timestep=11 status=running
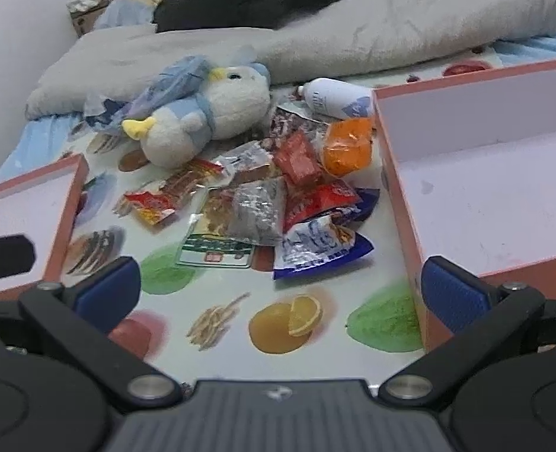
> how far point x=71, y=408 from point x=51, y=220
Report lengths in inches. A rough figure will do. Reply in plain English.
The vector from point x=71, y=408 to point x=51, y=220 has a length of 28 in.
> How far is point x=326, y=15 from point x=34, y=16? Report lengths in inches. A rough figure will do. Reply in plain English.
The real-world distance between point x=326, y=15 and point x=34, y=16 is approximately 55 in.
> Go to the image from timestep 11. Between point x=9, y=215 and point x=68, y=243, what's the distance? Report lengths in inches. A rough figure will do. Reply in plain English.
Between point x=9, y=215 and point x=68, y=243, the distance is 8 in.
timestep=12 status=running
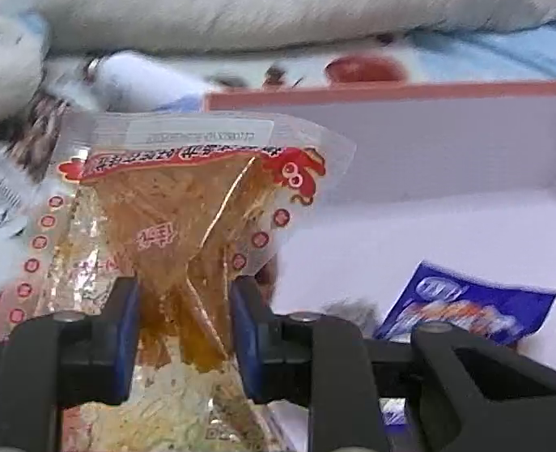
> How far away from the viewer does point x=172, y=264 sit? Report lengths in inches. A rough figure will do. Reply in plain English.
From the viewpoint of this photo, point x=172, y=264 is 6 in away.
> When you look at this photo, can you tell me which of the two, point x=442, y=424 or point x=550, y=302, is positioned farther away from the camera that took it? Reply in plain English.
Of point x=442, y=424 and point x=550, y=302, the one with the larger depth is point x=550, y=302.
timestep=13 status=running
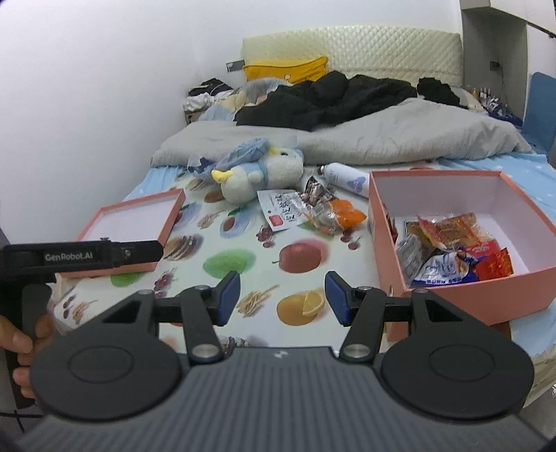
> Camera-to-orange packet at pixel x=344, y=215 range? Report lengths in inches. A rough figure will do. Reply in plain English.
Looking through the camera, the orange packet at pixel x=344, y=215 is about 21 in away.
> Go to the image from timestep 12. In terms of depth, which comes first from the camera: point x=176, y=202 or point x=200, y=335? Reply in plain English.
Looking at point x=176, y=202 and point x=200, y=335, what sits nearer the lens is point x=200, y=335.
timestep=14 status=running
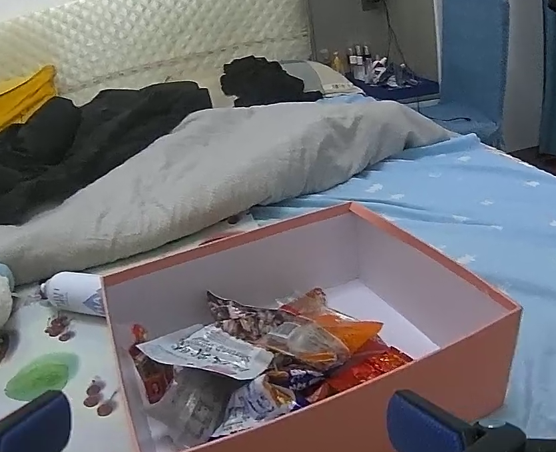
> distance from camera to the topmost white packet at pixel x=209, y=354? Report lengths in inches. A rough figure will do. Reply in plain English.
Relative to the camera, the topmost white packet at pixel x=209, y=354 sits at a depth of 20 in.
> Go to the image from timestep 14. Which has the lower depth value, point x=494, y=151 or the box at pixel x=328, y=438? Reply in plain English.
Between point x=494, y=151 and the box at pixel x=328, y=438, the one that comes first in depth is the box at pixel x=328, y=438.
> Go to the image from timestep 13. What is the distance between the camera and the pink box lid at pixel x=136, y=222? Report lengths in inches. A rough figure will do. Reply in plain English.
The range from the camera to the pink box lid at pixel x=136, y=222 is 26 in.
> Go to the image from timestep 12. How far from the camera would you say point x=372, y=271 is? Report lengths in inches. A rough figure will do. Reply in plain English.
Point x=372, y=271 appears at a camera distance of 18 in.
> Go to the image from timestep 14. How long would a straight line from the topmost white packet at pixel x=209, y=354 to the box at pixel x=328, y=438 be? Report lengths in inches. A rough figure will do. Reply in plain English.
The estimated distance from the box at pixel x=328, y=438 to the topmost white packet at pixel x=209, y=354 is 8 in.
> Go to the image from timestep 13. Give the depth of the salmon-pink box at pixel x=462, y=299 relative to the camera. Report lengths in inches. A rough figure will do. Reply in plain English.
The camera is separated from the salmon-pink box at pixel x=462, y=299 by 10 in.
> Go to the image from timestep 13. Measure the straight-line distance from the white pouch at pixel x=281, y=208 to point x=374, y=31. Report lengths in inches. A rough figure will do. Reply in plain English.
The real-world distance between the white pouch at pixel x=281, y=208 and point x=374, y=31 is approximately 71 in.
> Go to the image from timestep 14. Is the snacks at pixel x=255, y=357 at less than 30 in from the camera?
Yes.
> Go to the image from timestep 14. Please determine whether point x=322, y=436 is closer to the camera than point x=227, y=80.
Yes.
